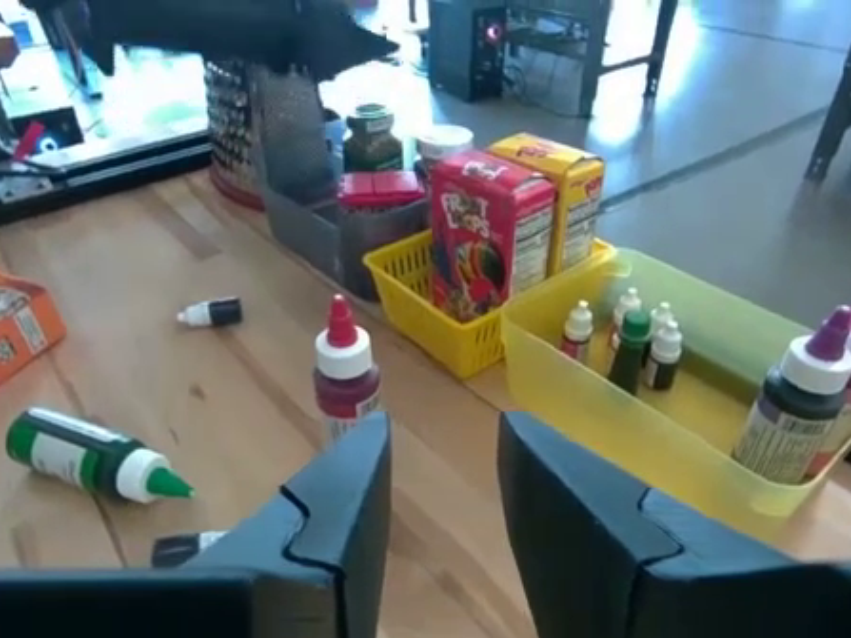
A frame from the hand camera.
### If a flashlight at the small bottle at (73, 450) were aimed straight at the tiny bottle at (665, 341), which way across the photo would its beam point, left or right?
Right

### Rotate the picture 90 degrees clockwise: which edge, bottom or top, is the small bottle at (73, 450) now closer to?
Top

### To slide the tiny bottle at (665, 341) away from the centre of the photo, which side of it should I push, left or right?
Left

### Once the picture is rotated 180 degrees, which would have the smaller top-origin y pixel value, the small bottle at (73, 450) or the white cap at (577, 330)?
The small bottle

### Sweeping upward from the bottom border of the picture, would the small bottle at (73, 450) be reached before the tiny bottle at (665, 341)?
Yes

